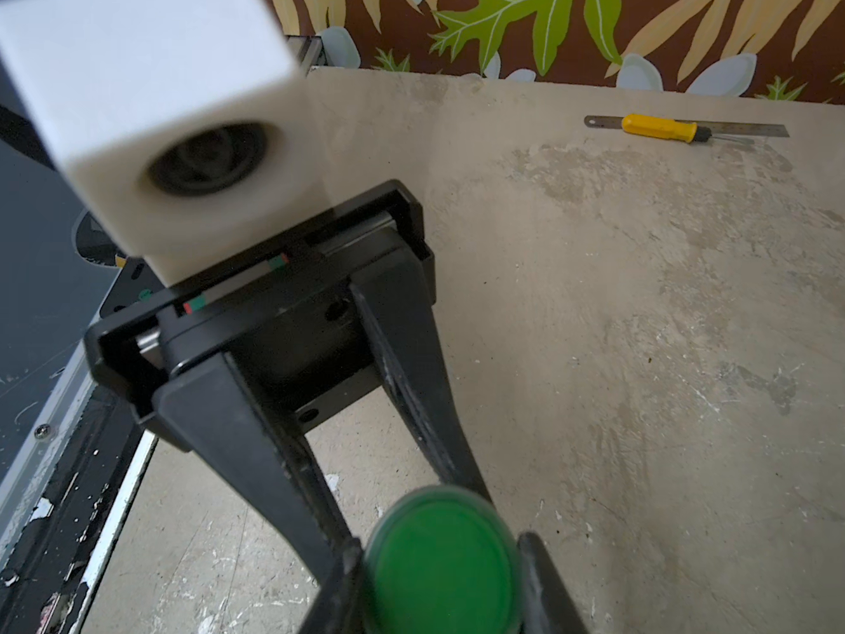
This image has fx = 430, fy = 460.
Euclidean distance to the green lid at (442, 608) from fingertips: 14 millimetres.
